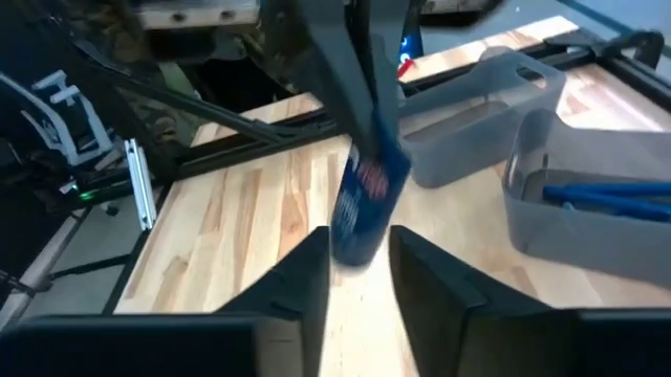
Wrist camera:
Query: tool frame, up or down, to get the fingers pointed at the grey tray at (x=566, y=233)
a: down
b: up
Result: a
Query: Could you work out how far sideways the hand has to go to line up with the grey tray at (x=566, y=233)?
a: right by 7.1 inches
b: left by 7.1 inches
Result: a
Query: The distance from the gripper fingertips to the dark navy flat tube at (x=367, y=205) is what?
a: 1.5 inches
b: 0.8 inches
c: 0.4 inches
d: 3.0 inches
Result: a
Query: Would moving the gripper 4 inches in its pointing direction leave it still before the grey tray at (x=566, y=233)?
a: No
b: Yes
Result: b
